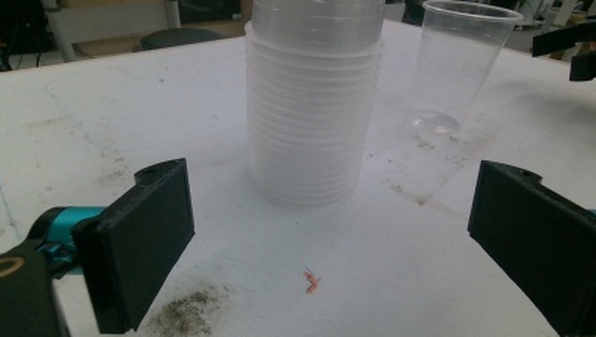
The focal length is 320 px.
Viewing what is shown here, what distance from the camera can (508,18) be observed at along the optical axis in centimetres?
21.8

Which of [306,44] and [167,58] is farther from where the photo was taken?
[167,58]

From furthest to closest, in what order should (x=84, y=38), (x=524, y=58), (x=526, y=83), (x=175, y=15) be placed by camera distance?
(x=175, y=15), (x=84, y=38), (x=524, y=58), (x=526, y=83)

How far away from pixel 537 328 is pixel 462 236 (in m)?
0.053

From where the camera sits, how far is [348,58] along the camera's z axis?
0.465ft

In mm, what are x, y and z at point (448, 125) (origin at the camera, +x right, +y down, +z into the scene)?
(132, -37, 278)

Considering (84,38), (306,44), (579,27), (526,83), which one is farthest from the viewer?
(84,38)

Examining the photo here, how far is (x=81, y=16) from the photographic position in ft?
4.662

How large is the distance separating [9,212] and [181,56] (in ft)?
0.902

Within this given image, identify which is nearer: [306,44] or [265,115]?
[306,44]

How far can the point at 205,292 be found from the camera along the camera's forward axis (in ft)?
0.452

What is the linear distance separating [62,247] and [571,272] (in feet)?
0.360

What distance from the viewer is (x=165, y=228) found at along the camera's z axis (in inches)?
3.23

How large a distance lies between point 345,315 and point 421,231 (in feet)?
0.233

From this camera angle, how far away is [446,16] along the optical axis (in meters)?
0.222

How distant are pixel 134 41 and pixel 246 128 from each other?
5.471 feet

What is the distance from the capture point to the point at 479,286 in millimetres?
150

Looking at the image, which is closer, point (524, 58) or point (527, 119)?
point (527, 119)

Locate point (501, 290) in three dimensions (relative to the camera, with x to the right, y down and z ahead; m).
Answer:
(0.097, 0.058, 0.149)

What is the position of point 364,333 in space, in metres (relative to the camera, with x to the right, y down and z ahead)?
(0.027, 0.067, 0.128)

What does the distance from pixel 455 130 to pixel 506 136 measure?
48mm

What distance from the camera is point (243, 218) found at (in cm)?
17.6

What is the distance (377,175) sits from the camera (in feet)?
0.713
